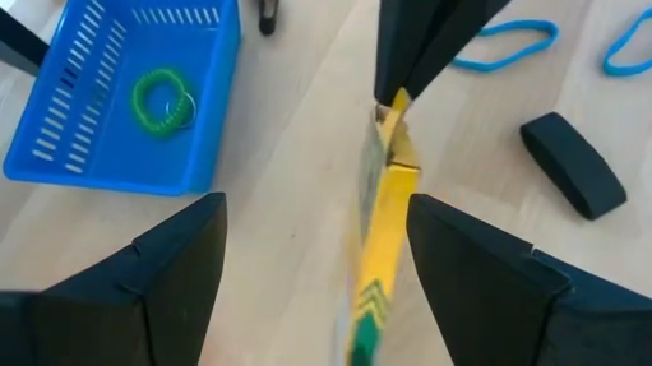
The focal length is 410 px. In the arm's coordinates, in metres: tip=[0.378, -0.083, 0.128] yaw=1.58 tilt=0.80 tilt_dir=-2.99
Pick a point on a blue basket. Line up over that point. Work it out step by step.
Blue basket: pixel (151, 17)
Going straight down, the gripper lands at: (332, 275)
Error right in the picture ≈ -0.124 m
Error up in the picture ≈ 0.184 m
Picture right, in the arm's axes = (cos(yaw), sin(yaw)) = (cos(1.58), sin(1.58)) = (-0.009, 1.000)
Picture up, in the arm's axes = (-sin(yaw), cos(yaw)) = (-1.000, -0.009)
Move = error right × picture right + error up × picture up = -0.124 × (-0.009, 1.000) + 0.184 × (-1.000, -0.009) = (-0.183, -0.126) m
Target = tip + move = (0.378, -0.083) + (-0.183, -0.126) = (0.195, -0.209) m
Distance to move = √((-0.183)² + (-0.126)²) = 0.222 m
Lined up before moving (within 0.02 m)? 0.222 ≥ 0.02, so no
